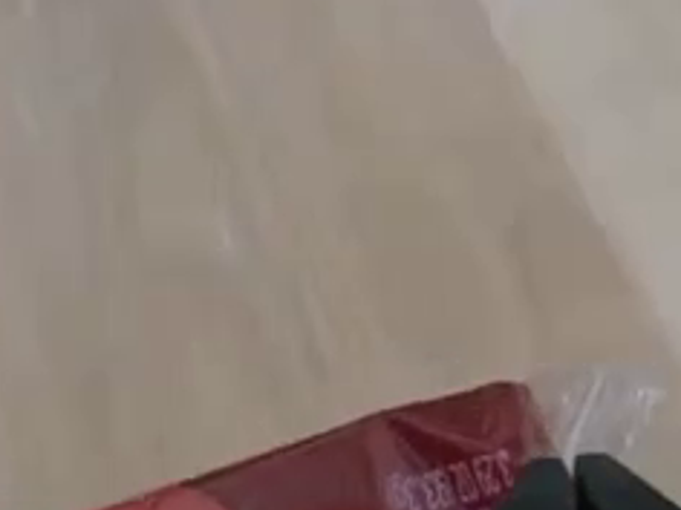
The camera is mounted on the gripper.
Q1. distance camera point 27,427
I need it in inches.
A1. About 7.6in.

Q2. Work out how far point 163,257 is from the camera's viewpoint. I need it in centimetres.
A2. About 21.2cm.

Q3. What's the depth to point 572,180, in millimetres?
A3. About 196mm.

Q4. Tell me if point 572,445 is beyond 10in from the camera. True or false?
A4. False.

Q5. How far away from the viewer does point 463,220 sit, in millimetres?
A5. About 197mm.

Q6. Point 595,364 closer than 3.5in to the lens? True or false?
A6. False.

